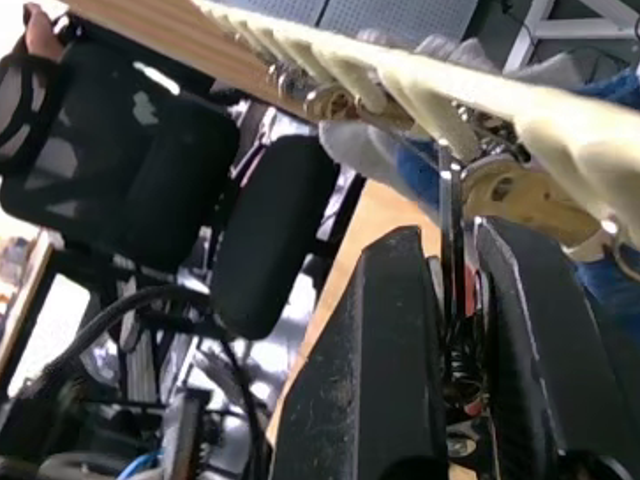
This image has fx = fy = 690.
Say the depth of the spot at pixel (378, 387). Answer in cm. Its depth is about 6.6 centimetres.
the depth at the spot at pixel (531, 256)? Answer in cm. The spot at pixel (531, 256) sits about 8.0 centimetres away.
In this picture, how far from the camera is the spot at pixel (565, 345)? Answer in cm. Estimated at 6.8 centimetres.
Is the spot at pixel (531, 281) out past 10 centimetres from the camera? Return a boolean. false
